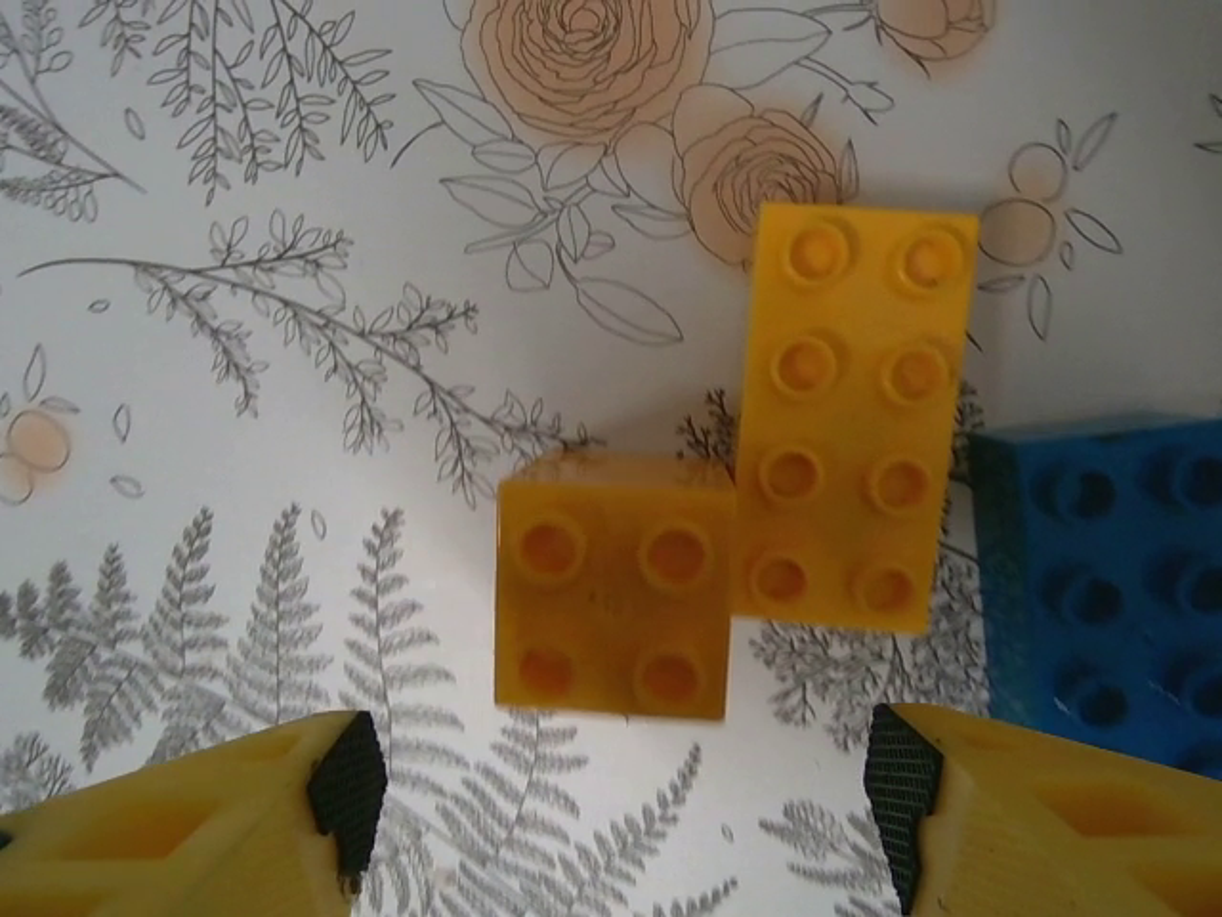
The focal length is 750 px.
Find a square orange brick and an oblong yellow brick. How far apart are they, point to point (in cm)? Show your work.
Square orange brick: pixel (611, 597), depth ~ 9.8 cm
Oblong yellow brick: pixel (860, 411), depth ~ 11.0 cm
Difference in the image plane ~ 4.4 cm
Depth difference = 11.0 - 9.8 = 1.2 cm
Distance = sqrt(difference in the image plane**2 + depth difference**2) = sqrt(4.4**2 + 1.2**2) = 4.6 cm
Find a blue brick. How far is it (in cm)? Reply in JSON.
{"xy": [1108, 575], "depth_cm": 10.9}
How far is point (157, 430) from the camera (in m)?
0.141
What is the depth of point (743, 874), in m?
0.142
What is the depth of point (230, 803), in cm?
6.9
